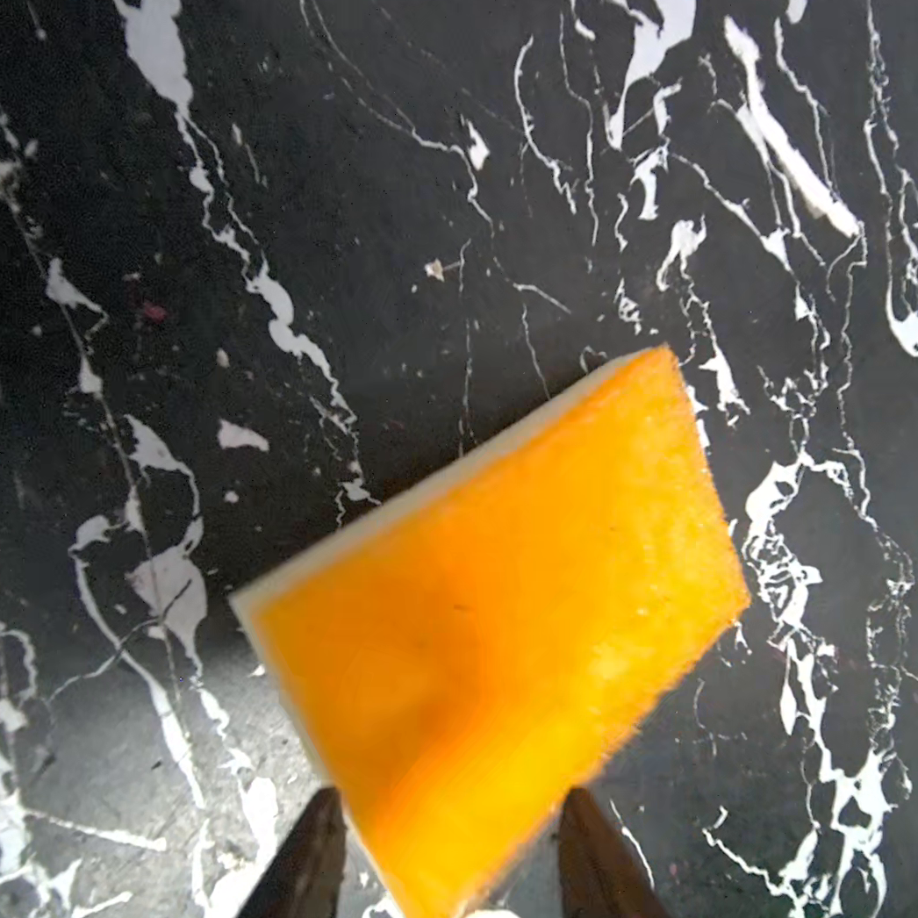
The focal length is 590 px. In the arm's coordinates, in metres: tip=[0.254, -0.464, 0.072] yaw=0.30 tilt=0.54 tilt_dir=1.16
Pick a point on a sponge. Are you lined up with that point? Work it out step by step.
Sponge: pixel (499, 630)
Where the gripper would land: (418, 757)
Gap right in the picture ≈ 0.019 m
Gap up in the picture ≈ 0.020 m
Picture right, in the arm's axes = (cos(yaw), sin(yaw)) = (cos(0.30), sin(0.30)) = (0.955, 0.296)
Picture up, in the arm's axes = (-sin(yaw), cos(yaw)) = (-0.296, 0.955)
Move = gap right * picture right + gap up * picture up = 0.019 * (0.955, 0.296) + 0.020 * (-0.296, 0.955) = (0.012, 0.025) m
Target = tip + move = (0.254, -0.464) + (0.012, 0.025) = (0.266, -0.439) m
Length of the move = sqrt(0.012^2 + 0.025^2) = 0.028 m
Lined up (within 0.02 m)? 0.028 >= 0.02, so no
